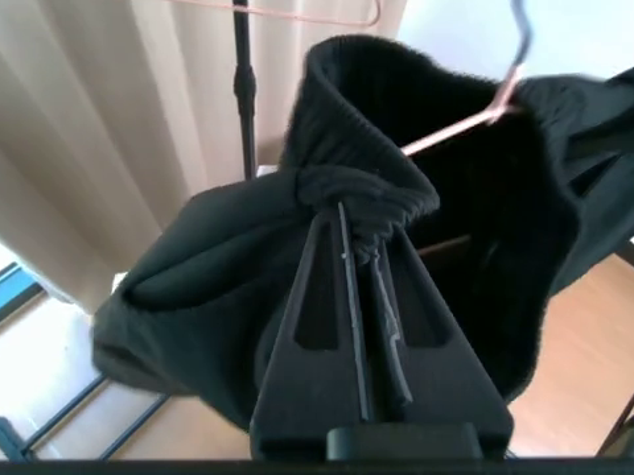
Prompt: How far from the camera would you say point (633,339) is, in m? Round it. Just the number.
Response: 1.35

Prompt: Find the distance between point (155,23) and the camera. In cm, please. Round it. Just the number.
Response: 75

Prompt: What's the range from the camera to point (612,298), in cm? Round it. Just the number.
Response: 142

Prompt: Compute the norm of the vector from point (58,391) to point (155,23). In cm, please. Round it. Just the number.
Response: 102

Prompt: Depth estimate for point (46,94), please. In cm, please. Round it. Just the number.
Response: 71

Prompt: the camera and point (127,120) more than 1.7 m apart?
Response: No.

